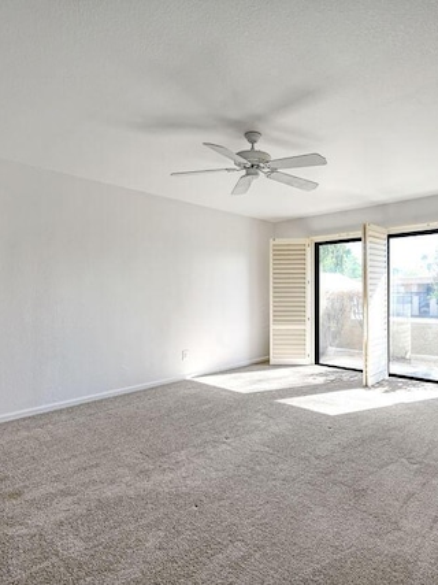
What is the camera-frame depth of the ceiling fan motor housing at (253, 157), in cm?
282.2
